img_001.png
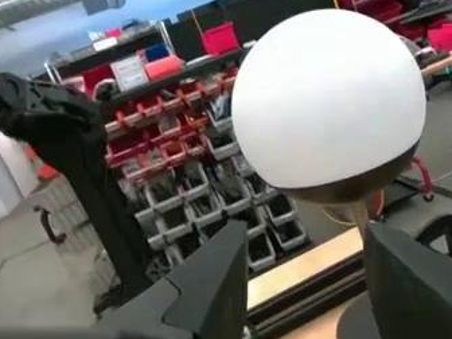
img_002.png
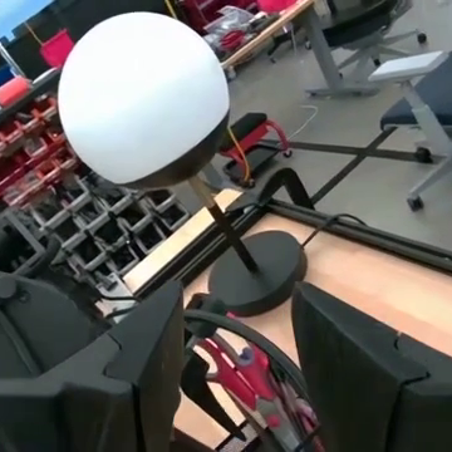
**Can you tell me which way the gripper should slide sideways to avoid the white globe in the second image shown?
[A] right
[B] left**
[A] right

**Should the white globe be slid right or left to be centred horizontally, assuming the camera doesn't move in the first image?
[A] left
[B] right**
[A] left

